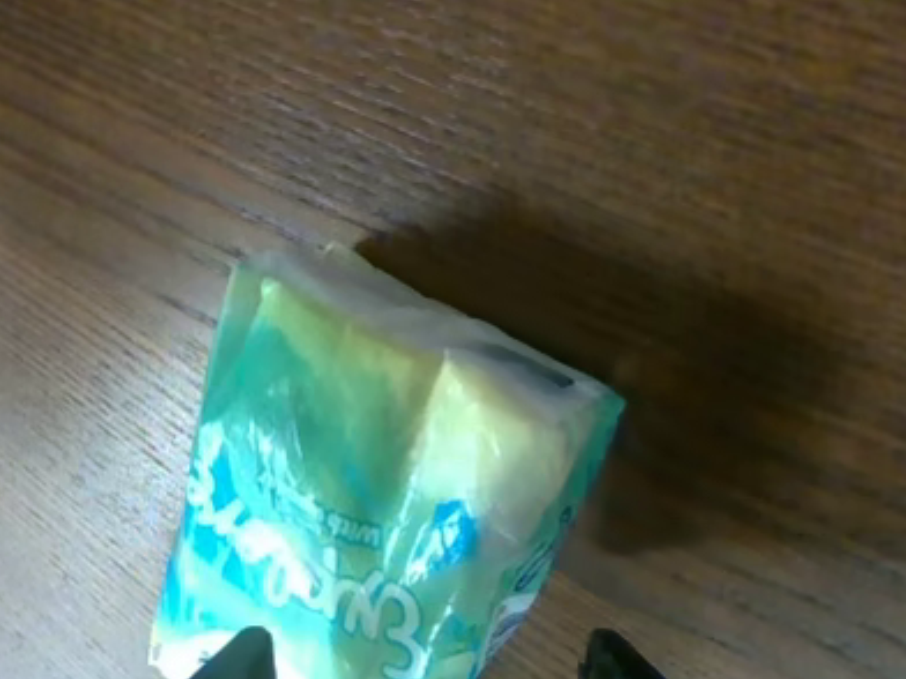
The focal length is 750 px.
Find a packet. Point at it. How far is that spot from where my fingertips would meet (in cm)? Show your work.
Where the fingertips would meet: at (421, 667), depth: about 9.5 cm
Packet: at (373, 523), depth: about 9.2 cm
Forward = object depth - fingertip depth = 9.2 - 9.5 = -0.3 cm
Right of the fingertips: about -0.6 cm
Down from the fingertips: about -1.9 cm
Distance = sqrt(forward^2 + right^2 + down^2) = sqrt((-0.3)^2 + (-0.6)^2 + (-1.9)^2) = 2.0 cm
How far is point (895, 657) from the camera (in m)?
0.097
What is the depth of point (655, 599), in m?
0.111
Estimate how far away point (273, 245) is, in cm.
13.0
